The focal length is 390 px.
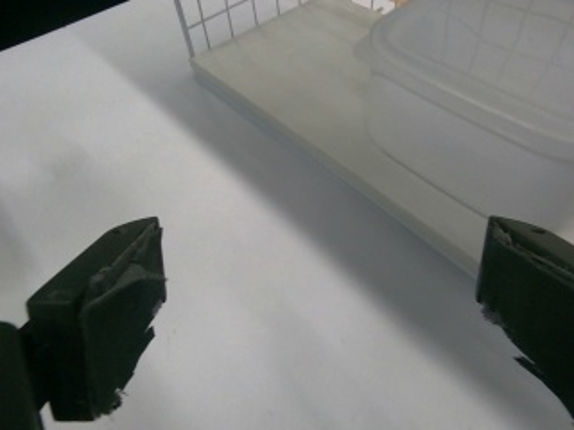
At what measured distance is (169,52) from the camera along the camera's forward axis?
0.343 metres

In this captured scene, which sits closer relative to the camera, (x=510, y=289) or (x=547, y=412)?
(x=510, y=289)

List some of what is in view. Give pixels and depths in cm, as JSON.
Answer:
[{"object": "pale board", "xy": [330, 108], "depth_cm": 26.0}, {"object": "tub", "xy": [508, 117], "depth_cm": 14.9}]

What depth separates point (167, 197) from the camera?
242 millimetres

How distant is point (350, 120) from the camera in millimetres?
251

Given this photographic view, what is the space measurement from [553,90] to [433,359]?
17.8cm

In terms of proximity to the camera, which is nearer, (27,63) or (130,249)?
(130,249)

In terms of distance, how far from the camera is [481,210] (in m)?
0.195

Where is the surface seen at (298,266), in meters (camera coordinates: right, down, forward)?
(0.006, 0.027, 0.207)

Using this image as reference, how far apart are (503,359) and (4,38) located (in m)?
0.535

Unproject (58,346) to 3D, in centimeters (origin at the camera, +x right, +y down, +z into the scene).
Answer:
(-3.7, 2.1, 6.2)

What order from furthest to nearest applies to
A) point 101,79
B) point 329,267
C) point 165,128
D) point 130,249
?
point 101,79 → point 165,128 → point 329,267 → point 130,249

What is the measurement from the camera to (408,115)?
0.190 m

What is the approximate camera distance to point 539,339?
78 mm

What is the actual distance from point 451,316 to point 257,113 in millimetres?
176

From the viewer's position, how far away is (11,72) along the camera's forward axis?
341 mm

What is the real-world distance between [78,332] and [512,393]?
0.173 metres

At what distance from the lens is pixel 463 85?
162 millimetres
